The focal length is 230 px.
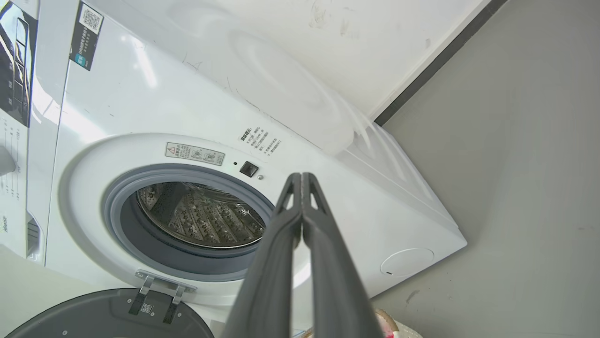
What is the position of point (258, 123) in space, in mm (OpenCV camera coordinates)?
(-51, -54, 295)

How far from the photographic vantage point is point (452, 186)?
0.59m

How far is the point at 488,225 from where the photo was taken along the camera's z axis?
0.48 meters

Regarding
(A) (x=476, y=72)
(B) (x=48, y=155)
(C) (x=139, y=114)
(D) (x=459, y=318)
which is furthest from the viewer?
(A) (x=476, y=72)

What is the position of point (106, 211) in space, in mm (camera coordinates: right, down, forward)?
(-346, 80, 406)

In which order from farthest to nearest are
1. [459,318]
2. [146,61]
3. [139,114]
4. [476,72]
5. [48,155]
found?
[476,72]
[459,318]
[48,155]
[139,114]
[146,61]

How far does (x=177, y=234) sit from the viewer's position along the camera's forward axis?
23.49 inches

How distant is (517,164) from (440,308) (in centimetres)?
34.9

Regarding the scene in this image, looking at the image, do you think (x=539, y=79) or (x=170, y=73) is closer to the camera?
(x=170, y=73)

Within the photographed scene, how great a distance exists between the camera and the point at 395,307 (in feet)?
1.82

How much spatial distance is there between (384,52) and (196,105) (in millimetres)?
747

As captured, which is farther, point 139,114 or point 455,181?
point 455,181

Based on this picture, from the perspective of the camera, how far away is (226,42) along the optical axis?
1.303 feet

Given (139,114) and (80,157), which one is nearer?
(139,114)

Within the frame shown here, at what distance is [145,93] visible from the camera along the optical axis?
269mm

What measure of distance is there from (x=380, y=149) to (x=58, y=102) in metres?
0.59

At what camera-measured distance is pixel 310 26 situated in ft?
2.50

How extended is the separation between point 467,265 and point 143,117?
2.102 ft

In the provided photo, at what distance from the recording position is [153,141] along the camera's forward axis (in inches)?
12.88

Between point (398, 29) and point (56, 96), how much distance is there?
0.88 m

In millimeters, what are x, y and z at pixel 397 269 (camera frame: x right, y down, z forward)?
(219, 228, 509)

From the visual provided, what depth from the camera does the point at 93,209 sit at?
1.332 ft

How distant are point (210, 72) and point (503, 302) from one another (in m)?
0.60
